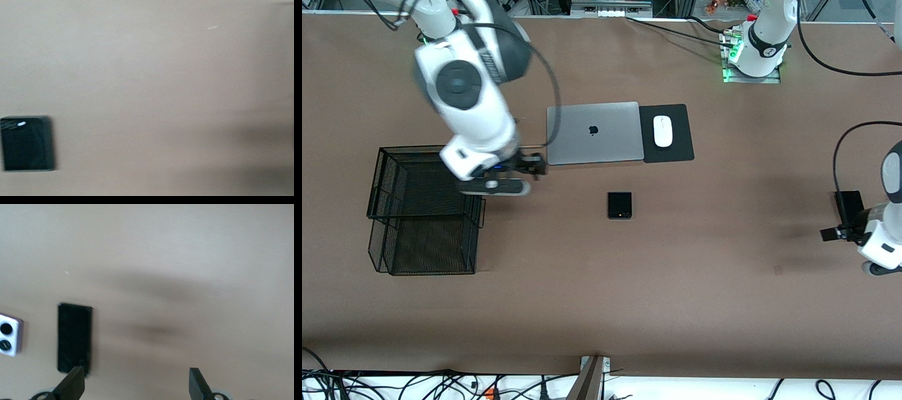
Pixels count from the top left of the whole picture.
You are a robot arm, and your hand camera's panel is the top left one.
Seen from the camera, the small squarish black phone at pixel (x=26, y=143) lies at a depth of 0.410 meters.
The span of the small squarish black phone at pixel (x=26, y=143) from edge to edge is 0.078 meters.
